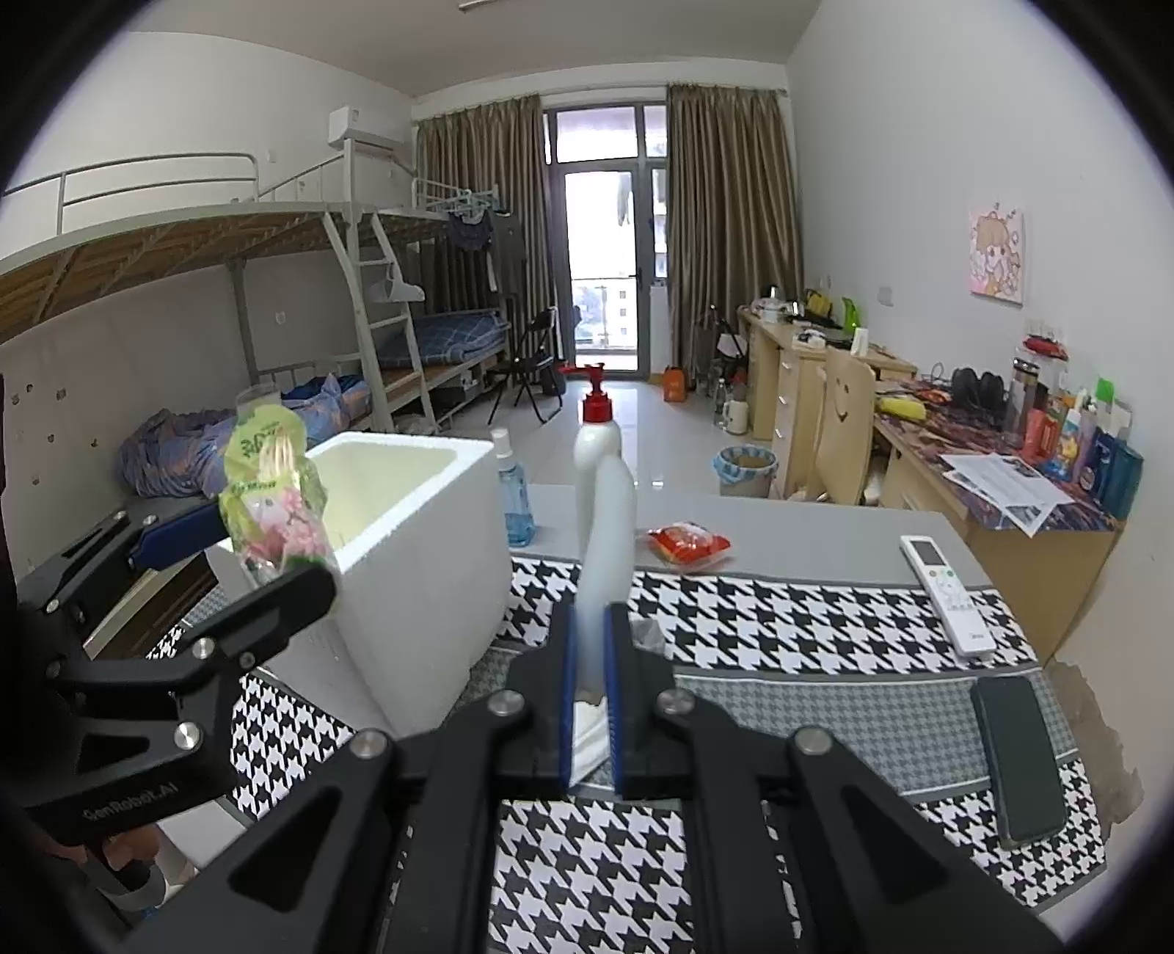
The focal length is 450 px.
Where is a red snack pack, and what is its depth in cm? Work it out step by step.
Location: (686, 547)
Edges: (651, 548), (727, 540)
Span in pixels = sqrt((727 - 651)^2 + (548 - 540)^2) = 76 px
True span: about 7.9 cm
Distance from the camera = focal length * true span / span in pixels = 450 * 7.9 / 76 = 46.8 cm
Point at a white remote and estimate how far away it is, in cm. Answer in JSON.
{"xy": [946, 587], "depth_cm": 34.5}
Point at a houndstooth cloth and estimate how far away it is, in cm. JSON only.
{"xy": [771, 616], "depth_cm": 37.5}
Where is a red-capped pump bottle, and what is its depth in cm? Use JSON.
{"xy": [596, 434], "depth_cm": 39.1}
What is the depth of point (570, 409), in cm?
328.9
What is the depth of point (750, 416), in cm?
270.4
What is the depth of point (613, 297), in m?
3.720
